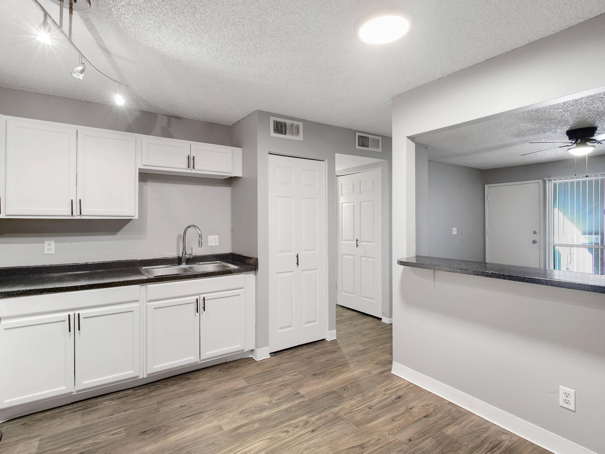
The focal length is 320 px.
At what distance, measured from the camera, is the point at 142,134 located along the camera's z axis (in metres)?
2.92

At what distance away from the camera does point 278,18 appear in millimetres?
1713

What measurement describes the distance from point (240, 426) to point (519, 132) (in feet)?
13.1

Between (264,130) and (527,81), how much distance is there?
209cm

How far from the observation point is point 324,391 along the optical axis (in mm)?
2516

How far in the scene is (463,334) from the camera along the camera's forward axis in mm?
2339

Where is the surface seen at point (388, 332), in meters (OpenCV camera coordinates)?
(1.02, 1.26, 3.82)

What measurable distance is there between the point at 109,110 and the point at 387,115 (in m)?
2.71

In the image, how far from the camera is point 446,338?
244cm

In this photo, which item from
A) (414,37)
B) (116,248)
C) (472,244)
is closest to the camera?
(414,37)

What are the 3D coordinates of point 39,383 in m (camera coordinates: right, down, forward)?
(-1.81, 1.07, 2.14)

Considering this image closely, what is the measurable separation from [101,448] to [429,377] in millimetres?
2318

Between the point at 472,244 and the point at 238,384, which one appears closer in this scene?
the point at 238,384

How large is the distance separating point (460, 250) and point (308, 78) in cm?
442

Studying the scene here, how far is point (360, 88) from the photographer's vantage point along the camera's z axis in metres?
2.63

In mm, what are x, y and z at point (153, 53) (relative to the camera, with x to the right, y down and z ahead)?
(-964, -1124, 2035)

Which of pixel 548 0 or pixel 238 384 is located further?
pixel 238 384

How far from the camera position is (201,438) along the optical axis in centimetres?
197

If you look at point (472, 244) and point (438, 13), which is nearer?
point (438, 13)

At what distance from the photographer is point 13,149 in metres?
2.28

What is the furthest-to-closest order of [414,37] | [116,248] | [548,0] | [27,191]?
[116,248] > [27,191] > [414,37] > [548,0]

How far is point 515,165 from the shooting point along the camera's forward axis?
18.8 feet

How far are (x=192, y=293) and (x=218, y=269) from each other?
0.34m
